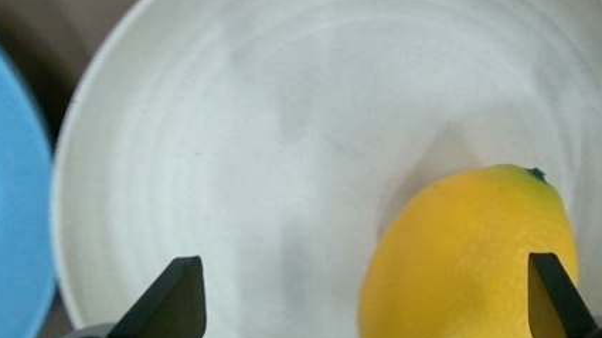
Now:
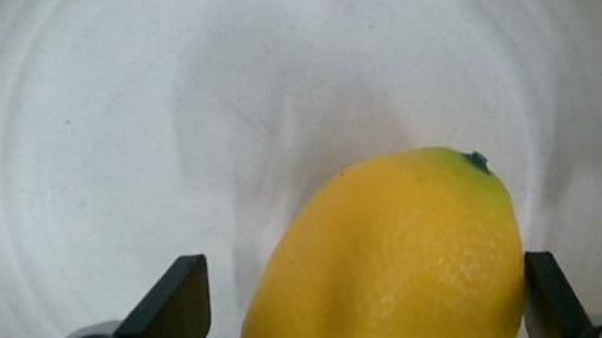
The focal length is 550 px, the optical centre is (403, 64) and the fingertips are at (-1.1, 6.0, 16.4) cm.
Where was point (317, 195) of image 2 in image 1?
[411, 204]
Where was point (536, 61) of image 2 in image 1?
[566, 94]
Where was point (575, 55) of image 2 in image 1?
[598, 90]
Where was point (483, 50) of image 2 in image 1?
[524, 87]
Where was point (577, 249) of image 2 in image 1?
[601, 243]
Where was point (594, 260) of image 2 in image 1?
out of view
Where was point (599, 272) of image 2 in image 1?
out of view
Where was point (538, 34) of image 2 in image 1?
[568, 74]
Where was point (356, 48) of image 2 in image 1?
[424, 89]
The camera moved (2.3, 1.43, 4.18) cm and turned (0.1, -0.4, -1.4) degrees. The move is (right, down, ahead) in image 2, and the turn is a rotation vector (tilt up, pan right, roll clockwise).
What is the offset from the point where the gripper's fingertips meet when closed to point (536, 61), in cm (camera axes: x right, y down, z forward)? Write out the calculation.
Match in image 1: (566, 94)
Lens distortion: small
With the camera's turn undone = (566, 94) rotated by (-0.1, 0.4, 1.4) degrees = (569, 99)
Parallax in y = 99 - 61 = 38 px
Pixels from centre = 99 - 64 = 35 px
Depth = (focal length * move down - pixels from centre * move ahead) / parallax = (550 * 1.43 - 35 * 4.18) / 38 = (786.5 - 146.3) / 38 = 640.2 / 38 = 16.8 cm
Right of the camera = (x - centre x) * depth / focal length = (536 - 403) * 16.8 / 550 = 4.1 cm
Down from the camera = (y - centre y) * depth / focal length = (61 - 64) * 16.8 / 550 = -0.1 cm
Offset = (right, down, depth) - fingertips = (4.1, -0.1, 16.8) - (-1.1, 6.0, 16.4) = (5.2, -6.1, 0.4) cm
Between the fingers? no
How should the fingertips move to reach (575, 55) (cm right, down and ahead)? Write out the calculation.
Match in image 1: (598, 90)
Lens distortion: small
With the camera's turn undone = (598, 90) rotated by (-0.1, 0.4, 1.4) degrees = (602, 96)
Parallax in y = 96 - 55 = 41 px
Pixels from centre = 96 - 64 = 32 px
Depth = (focal length * move down - pixels from centre * move ahead) / parallax = (550 * 1.43 - 32 * 4.18) / 41 = (786.5 - 133.76) / 41 = 652.74 / 41 = 15.9 cm
Right of the camera = (x - centre x) * depth / focal length = (575 - 403) * 15.9 / 550 = 5.0 cm
Down from the camera = (y - centre y) * depth / focal length = (55 - 64) * 15.9 / 550 = -0.3 cm
Offset = (right, down, depth) - fingertips = (5.0, -0.3, 15.9) - (-1.1, 6.0, 16.4) = (6.1, -6.3, -0.5) cm
Between the fingers? no
